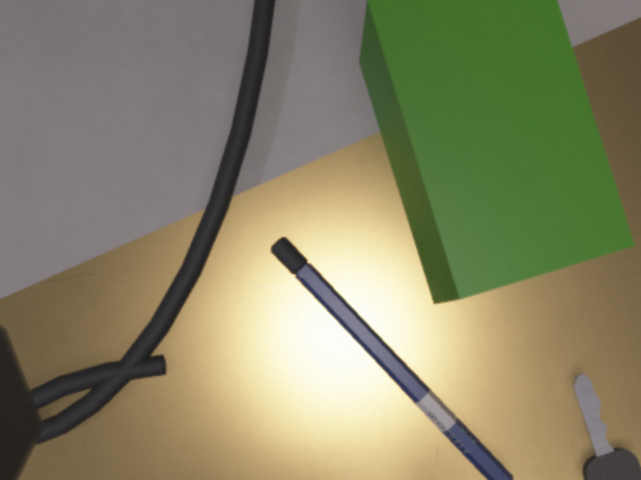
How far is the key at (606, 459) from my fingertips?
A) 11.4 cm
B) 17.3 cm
B
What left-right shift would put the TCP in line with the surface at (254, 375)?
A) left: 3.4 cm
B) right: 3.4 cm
A
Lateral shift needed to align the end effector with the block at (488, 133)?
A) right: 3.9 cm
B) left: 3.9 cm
A
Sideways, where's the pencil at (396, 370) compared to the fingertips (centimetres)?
right: 1.4 cm
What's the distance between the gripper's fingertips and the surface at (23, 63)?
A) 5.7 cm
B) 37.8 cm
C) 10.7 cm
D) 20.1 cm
D
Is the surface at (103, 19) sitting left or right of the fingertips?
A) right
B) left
B
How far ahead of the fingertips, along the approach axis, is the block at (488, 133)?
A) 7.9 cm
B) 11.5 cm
B
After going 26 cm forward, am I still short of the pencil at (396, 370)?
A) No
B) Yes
A
